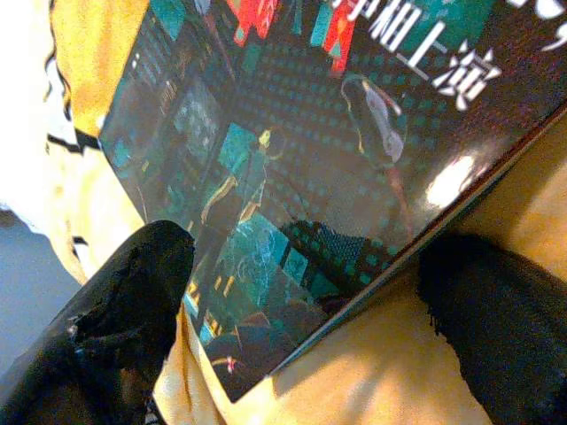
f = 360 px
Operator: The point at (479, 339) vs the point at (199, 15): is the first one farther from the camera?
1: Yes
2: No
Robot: 2
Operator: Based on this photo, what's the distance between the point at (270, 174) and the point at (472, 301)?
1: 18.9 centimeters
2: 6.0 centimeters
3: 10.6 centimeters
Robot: 2
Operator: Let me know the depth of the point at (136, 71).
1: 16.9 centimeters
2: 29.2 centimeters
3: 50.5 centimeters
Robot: 1
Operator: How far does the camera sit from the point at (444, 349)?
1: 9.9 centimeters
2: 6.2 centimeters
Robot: 1
